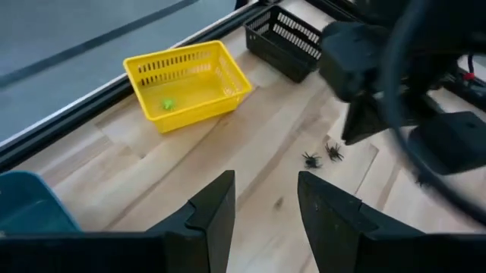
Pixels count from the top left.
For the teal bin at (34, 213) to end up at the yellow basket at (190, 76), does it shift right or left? right
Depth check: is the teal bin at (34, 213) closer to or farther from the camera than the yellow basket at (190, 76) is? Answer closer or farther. closer
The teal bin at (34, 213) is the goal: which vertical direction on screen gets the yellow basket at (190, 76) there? down
